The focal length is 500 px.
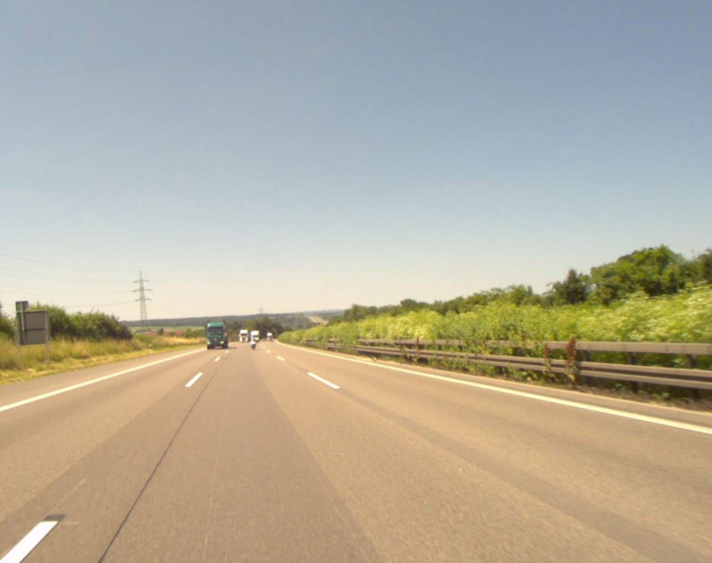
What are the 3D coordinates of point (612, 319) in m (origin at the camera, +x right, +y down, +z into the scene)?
(5.49, 0.96, 12.96)

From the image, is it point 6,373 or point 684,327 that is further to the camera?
point 6,373

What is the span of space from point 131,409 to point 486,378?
34.5 feet

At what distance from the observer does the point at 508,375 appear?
15.4m

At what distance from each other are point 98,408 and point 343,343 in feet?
88.4

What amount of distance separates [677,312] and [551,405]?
2920 millimetres

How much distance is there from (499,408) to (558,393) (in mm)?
2268

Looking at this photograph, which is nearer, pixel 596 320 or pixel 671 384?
pixel 671 384

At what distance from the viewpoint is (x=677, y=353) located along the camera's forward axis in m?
10.2

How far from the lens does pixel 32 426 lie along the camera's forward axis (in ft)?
28.4

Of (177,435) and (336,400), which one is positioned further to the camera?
(336,400)

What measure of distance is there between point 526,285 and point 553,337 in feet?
196

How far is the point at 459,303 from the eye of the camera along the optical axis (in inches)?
3355

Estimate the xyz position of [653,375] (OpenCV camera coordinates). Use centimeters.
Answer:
(533, 185, 1085)

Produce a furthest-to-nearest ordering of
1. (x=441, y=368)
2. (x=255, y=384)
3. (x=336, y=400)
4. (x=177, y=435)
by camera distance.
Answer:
(x=441, y=368), (x=255, y=384), (x=336, y=400), (x=177, y=435)

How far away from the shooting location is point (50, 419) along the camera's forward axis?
9429 millimetres

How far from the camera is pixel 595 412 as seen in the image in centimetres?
1084

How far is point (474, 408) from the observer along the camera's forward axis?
11.3 metres

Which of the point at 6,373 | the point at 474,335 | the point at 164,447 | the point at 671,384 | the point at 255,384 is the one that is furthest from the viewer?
the point at 6,373

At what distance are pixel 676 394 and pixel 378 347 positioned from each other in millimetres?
21302

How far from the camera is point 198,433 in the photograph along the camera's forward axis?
8128 millimetres

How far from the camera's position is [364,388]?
15255 mm

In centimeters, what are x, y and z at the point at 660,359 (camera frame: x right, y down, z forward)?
(527, 151, 1056)
